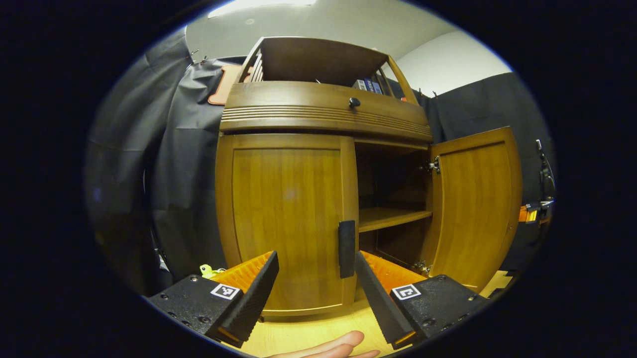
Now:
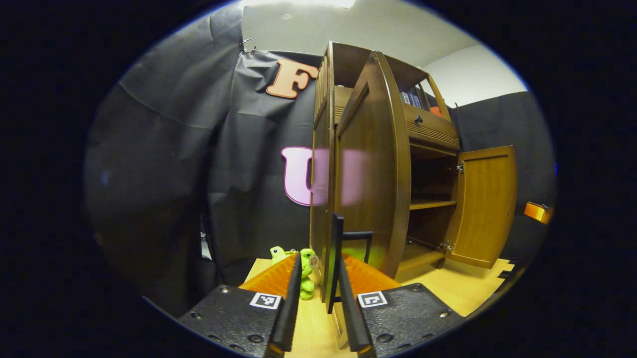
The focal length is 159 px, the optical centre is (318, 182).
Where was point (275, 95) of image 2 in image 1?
[217, 104]
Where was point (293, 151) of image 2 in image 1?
hidden
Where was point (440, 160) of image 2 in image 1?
[408, 157]
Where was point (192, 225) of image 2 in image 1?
[139, 240]
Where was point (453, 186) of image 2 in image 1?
[427, 191]
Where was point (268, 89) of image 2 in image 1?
[210, 99]
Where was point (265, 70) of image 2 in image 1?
[208, 79]
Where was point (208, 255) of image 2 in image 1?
[165, 267]
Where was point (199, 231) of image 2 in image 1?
[151, 245]
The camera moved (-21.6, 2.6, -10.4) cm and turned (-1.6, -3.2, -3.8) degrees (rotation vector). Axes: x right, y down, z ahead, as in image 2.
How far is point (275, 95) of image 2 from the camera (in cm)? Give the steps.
Match in image 1: (217, 104)
Lens distortion: too large to triangulate
Depth by eye: about 69.5 cm
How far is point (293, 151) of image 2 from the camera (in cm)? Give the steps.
Match in image 1: hidden, so can't triangulate
Depth by eye: about 74.5 cm
